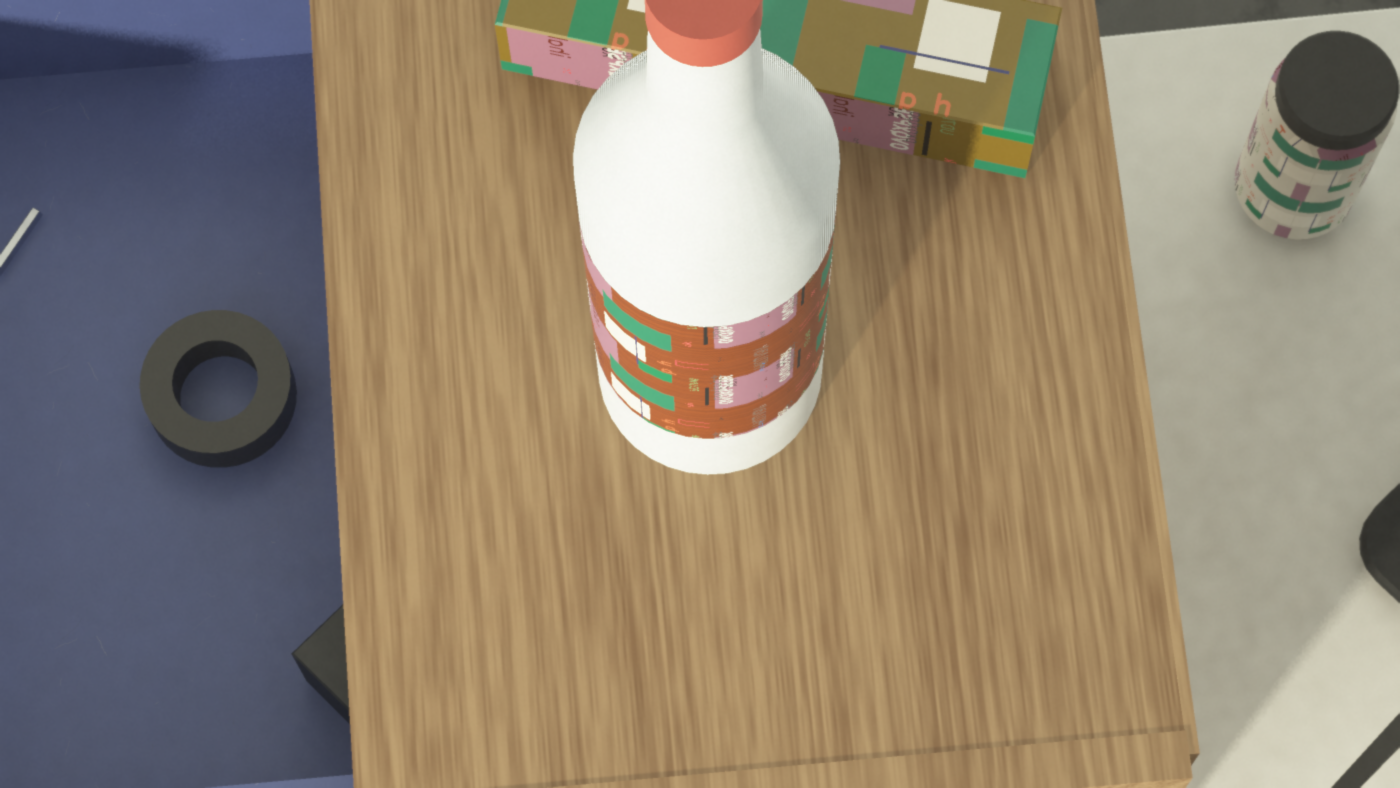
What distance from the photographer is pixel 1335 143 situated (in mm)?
1511

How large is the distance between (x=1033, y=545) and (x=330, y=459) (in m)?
0.28

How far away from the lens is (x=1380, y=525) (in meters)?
1.57

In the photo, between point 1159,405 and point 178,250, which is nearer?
point 178,250

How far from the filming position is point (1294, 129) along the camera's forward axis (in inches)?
59.75

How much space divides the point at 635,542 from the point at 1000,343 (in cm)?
14.2

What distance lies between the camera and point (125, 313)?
48.14 inches

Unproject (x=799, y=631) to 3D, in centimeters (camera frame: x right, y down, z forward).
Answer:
(3.3, 7.9, 106.2)

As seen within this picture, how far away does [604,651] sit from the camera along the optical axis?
1061 mm

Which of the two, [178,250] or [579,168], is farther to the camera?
[178,250]

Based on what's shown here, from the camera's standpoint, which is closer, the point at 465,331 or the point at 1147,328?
the point at 465,331

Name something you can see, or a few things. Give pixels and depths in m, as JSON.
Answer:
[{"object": "jar", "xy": [1317, 134], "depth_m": 1.508}]

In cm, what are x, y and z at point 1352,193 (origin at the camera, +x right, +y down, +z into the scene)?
(32.1, -9.9, 158.1)

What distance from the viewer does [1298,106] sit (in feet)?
4.96

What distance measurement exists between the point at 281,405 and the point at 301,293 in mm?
55

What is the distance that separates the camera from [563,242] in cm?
110.6

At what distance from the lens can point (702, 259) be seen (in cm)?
89.5

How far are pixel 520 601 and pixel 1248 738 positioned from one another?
591mm
